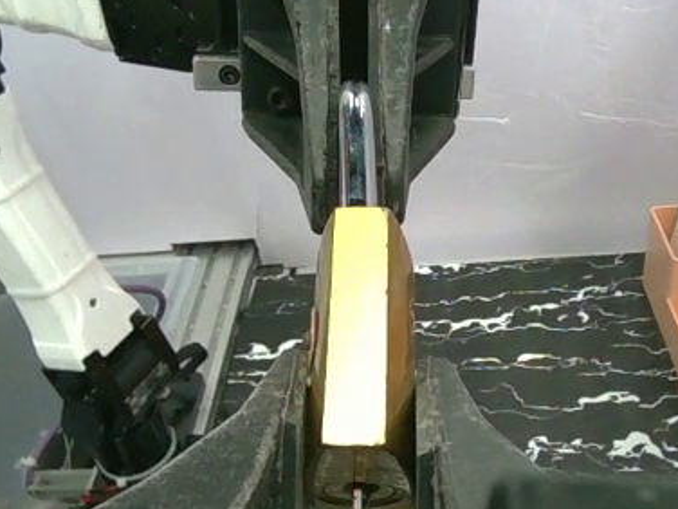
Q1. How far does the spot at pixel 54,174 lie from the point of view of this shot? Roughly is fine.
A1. The estimated depth of the spot at pixel 54,174 from the camera is 87 centimetres.

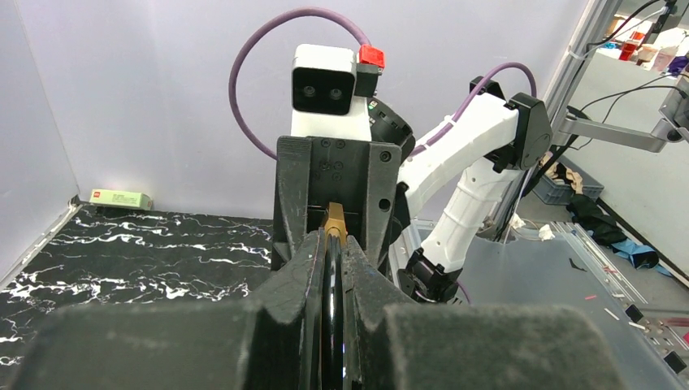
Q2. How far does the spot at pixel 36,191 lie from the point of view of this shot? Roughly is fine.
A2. The estimated depth of the spot at pixel 36,191 from the camera is 72 centimetres.

